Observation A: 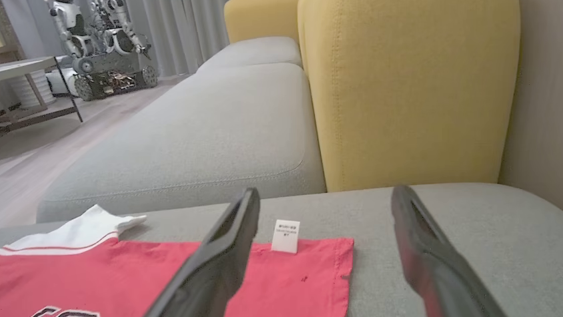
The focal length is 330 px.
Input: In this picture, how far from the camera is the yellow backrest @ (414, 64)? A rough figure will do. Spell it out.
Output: forty-five centimetres
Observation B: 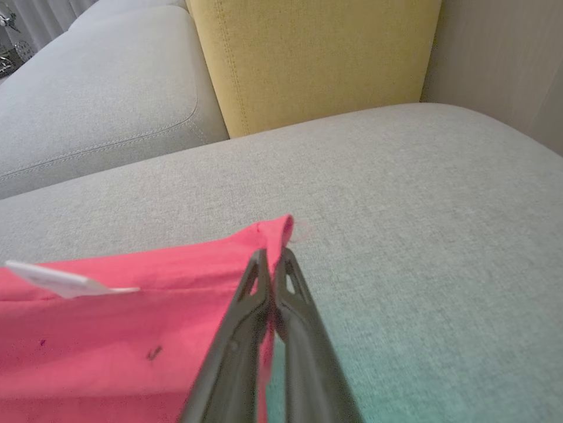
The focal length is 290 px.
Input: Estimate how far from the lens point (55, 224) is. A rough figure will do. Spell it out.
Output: twenty-three centimetres
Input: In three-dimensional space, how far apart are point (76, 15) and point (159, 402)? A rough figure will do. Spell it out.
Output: three hundred seventy-six centimetres
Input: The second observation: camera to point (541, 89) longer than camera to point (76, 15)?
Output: no
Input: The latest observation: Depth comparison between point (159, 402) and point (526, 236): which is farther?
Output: point (526, 236)
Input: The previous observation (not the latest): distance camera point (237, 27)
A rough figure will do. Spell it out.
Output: two hundred seventy-six centimetres
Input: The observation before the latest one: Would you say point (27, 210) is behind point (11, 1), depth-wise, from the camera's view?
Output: no
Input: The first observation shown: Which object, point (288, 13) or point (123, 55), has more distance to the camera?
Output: point (123, 55)
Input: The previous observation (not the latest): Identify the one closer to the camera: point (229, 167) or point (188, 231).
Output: point (188, 231)
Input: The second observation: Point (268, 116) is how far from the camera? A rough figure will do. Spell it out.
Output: forty-two centimetres
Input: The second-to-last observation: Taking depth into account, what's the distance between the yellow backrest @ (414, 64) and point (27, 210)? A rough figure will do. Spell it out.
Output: one hundred fifty-three centimetres
